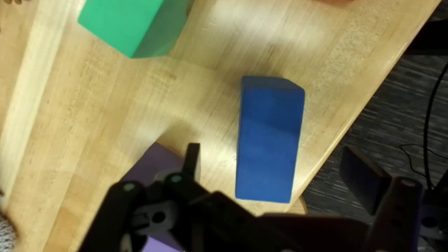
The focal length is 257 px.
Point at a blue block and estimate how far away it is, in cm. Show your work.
Pixel: (269, 145)
Edges: (238, 137), (298, 141)
Apparent size = √((298 − 238)² + (141 − 137)²) = 60 px
Actual size ≈ 3.7 cm
Depth = focal length × actual size / apparent size = 257 × 3.7 / 60 = 15.8 cm
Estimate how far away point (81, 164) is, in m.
0.26
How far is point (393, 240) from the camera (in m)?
0.07
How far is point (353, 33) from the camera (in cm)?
20.9
